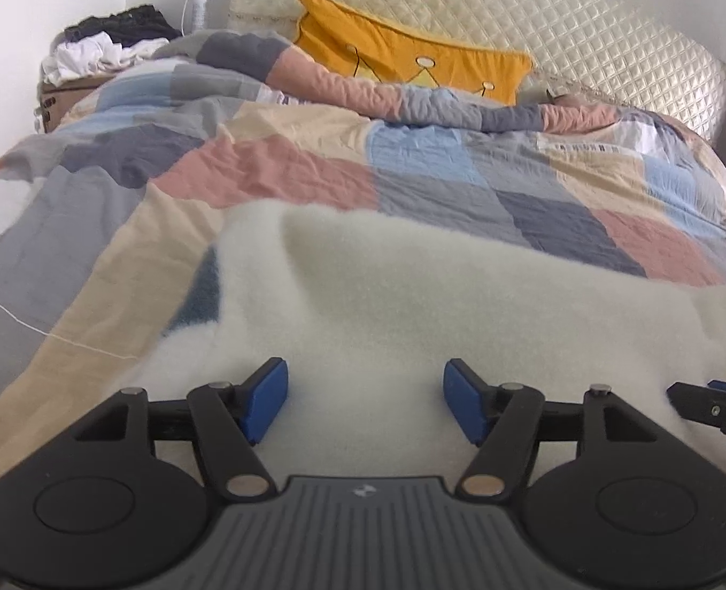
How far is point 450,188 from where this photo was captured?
1.676ft

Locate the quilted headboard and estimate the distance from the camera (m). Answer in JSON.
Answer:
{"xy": [554, 18], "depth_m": 0.897}

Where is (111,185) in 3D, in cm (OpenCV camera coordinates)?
(-25.8, -10.8, 34.2)

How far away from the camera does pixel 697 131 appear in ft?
3.38

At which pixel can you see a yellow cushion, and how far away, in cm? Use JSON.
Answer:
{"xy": [410, 53], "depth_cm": 88.7}

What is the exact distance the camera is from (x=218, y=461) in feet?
0.23

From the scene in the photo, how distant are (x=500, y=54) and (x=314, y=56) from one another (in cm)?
50.6

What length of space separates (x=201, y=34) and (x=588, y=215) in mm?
786

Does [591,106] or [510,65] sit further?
[510,65]

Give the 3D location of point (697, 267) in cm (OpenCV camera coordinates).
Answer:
(52.2, -3.4, 46.4)

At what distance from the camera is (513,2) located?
0.89 metres

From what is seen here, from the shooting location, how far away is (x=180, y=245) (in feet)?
1.02

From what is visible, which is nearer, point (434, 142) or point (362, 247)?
point (362, 247)

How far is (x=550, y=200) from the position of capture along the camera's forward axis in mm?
543

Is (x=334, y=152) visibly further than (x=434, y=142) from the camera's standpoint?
No

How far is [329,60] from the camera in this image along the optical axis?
0.85 meters

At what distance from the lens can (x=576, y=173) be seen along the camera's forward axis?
0.64m

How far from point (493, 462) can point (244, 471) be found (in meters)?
0.05

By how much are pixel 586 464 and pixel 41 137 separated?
67.6cm
